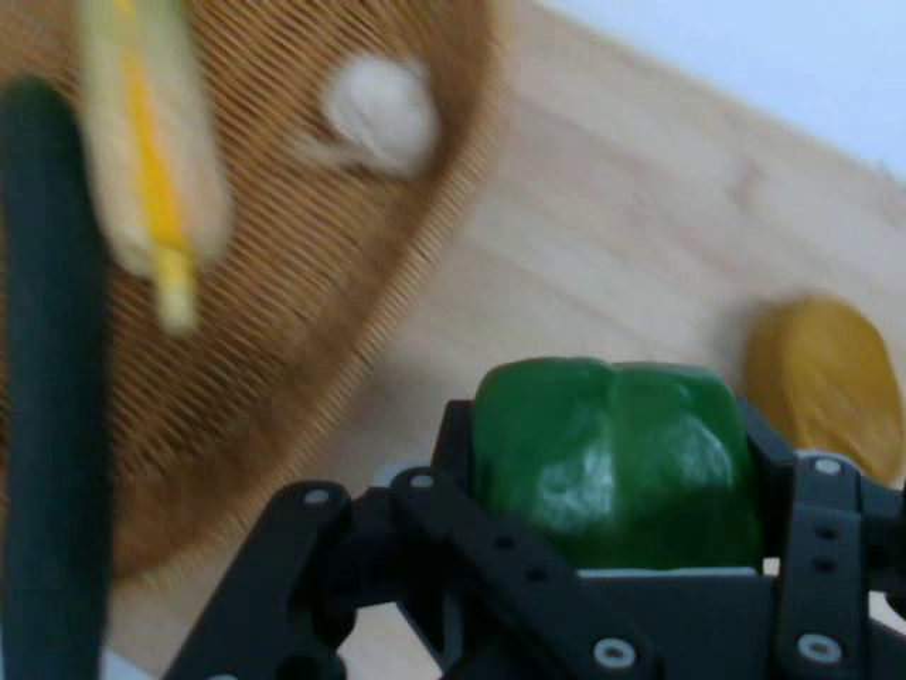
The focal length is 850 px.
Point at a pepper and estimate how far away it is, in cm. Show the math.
Location: (610, 459)
Edges: (473, 463), (752, 463)
Size in the image = 752 - 473 = 279 px
Physical size: about 5.2 cm
Depth = focal length * physical size / size in the image = 850 * 5.2 / 279 = 15.8 cm
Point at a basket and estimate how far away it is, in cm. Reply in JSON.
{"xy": [282, 354], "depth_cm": 39.0}
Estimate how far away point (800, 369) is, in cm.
33.3
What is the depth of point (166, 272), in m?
0.36
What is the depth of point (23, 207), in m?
0.36
